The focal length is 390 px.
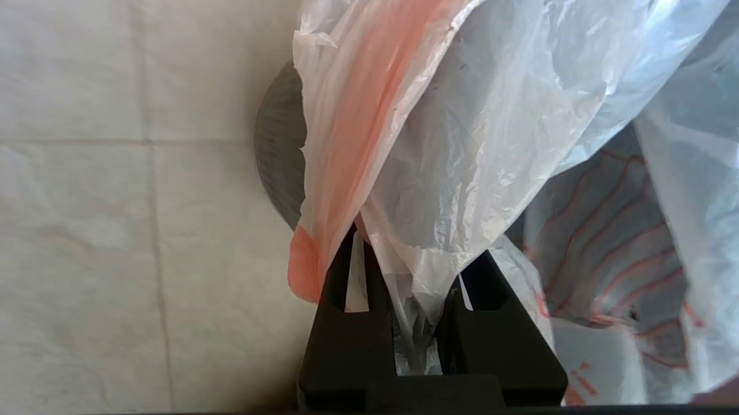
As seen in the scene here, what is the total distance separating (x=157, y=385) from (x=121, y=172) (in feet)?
0.872

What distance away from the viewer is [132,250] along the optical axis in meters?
0.393

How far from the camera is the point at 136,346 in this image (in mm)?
429

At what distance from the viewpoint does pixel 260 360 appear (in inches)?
20.48

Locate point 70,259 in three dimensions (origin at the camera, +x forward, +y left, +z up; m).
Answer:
(0.368, 0.290, -0.051)

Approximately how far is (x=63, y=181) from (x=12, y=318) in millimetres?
145

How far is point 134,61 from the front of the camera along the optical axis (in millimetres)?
344

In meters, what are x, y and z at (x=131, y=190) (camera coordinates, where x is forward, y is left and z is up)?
(0.375, 0.234, 0.017)

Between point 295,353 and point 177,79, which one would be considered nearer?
point 177,79

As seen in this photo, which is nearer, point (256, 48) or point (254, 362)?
point (256, 48)

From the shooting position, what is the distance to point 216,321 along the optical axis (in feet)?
1.535

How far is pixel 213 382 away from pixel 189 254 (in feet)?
0.627

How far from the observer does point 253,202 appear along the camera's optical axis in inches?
17.41

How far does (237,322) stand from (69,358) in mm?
172

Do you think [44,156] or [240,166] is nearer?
[44,156]

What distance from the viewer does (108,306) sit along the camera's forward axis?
0.400 m

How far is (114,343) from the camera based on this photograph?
416mm

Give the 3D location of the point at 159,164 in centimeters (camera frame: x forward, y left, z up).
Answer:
(38.0, 20.9, 4.3)

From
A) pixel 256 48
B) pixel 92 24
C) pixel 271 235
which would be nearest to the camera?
pixel 92 24

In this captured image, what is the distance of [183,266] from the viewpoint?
0.425 meters

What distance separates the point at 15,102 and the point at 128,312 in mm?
226

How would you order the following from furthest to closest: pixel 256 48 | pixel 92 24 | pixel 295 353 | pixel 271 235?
pixel 295 353 > pixel 271 235 > pixel 256 48 > pixel 92 24

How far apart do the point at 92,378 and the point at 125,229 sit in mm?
180
